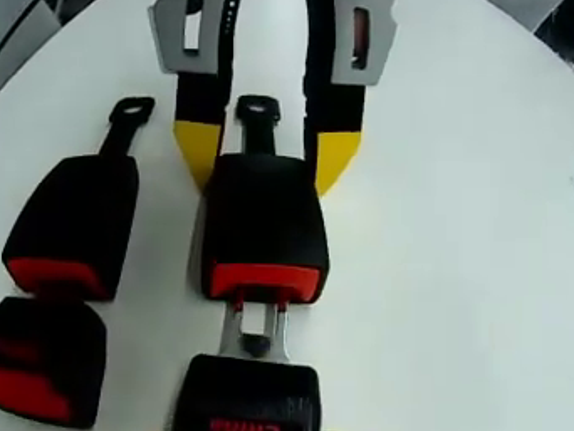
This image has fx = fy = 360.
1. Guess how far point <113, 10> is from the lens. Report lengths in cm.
About 38.0 centimeters.
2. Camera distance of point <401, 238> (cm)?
About 19.3 centimeters.
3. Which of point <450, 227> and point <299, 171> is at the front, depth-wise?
Point <299, 171>.
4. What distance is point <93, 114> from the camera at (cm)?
About 22.4 centimeters.
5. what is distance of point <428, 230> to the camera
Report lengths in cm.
About 20.2 centimeters.
